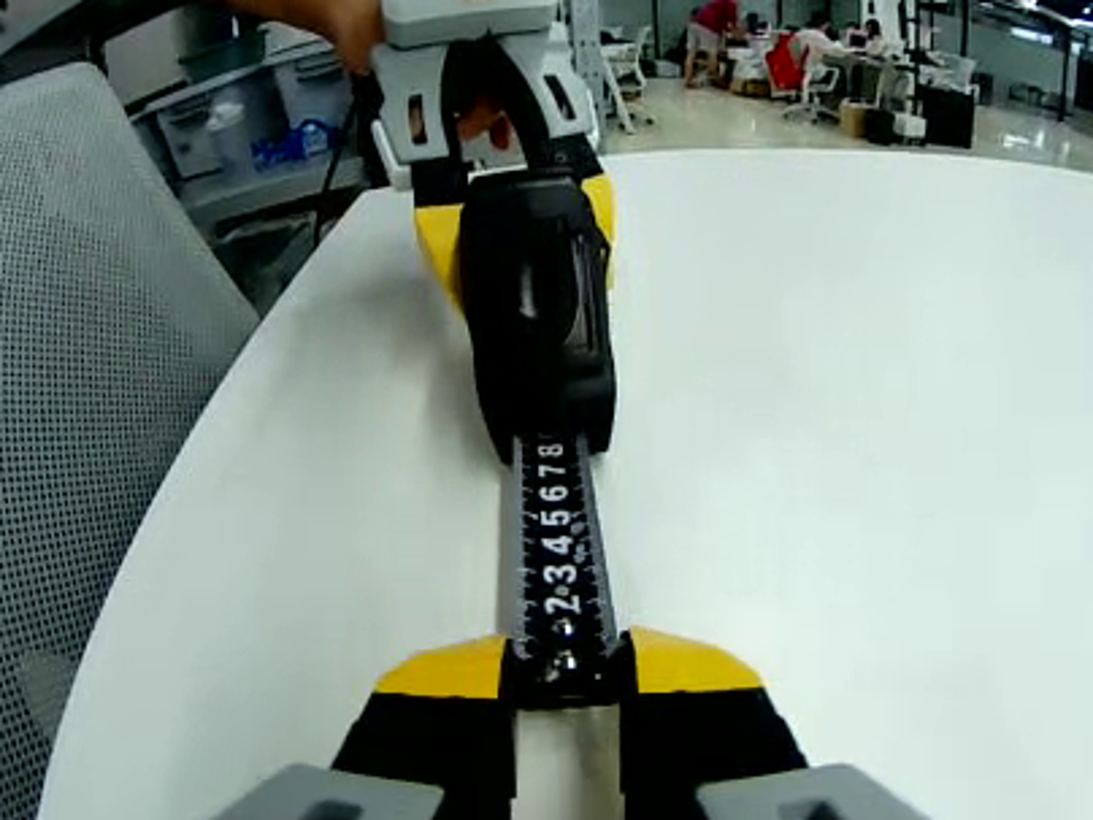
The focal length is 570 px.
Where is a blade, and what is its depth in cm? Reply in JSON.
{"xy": [566, 631], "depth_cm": 11.6}
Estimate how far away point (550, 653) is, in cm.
11.2
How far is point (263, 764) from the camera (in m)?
0.10
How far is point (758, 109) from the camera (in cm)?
471.2
